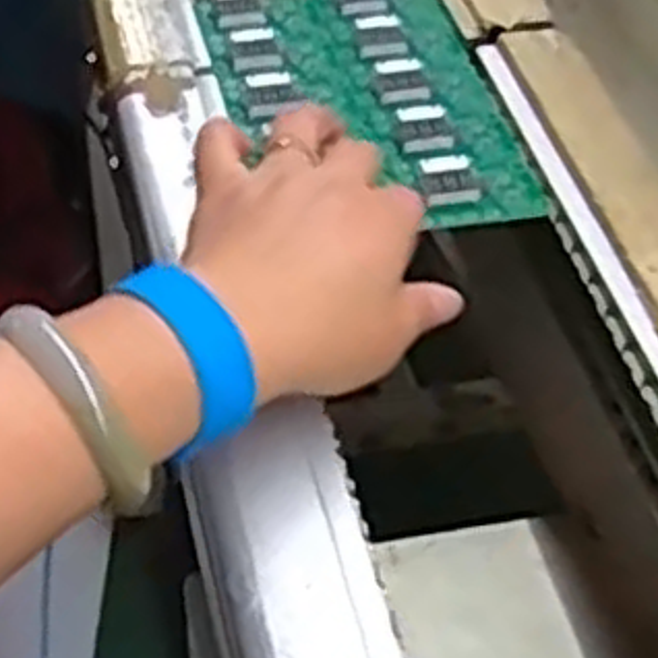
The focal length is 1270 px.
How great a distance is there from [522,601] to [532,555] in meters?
0.025

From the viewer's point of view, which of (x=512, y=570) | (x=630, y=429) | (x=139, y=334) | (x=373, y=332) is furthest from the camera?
(x=512, y=570)

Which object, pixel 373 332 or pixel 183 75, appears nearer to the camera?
pixel 373 332

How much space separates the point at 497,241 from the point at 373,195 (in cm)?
19.9

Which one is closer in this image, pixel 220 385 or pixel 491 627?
pixel 220 385

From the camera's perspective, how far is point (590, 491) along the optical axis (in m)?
0.580

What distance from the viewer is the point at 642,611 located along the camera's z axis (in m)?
0.547

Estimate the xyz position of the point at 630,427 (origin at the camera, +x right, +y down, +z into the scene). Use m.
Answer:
(0.119, 0.039, 0.513)

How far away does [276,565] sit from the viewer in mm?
413

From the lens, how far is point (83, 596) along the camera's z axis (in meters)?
1.252

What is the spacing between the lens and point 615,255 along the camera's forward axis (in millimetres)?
535

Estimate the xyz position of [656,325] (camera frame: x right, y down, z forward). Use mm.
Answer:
(127, -1, 509)

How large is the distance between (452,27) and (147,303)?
33.3 cm

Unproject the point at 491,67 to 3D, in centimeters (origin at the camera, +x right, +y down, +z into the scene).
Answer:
(7.9, -12.7, 63.9)

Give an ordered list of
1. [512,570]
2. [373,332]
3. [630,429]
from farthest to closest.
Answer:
[512,570]
[630,429]
[373,332]

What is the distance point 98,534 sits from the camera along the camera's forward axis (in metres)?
1.276

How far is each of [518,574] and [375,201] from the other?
0.632 ft

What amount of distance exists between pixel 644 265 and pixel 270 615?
0.226 meters

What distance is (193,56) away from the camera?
62.2 cm

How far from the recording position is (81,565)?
1267mm

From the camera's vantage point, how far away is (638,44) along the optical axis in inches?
25.18

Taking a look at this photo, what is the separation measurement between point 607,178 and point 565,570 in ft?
0.564

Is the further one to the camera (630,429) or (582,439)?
(582,439)
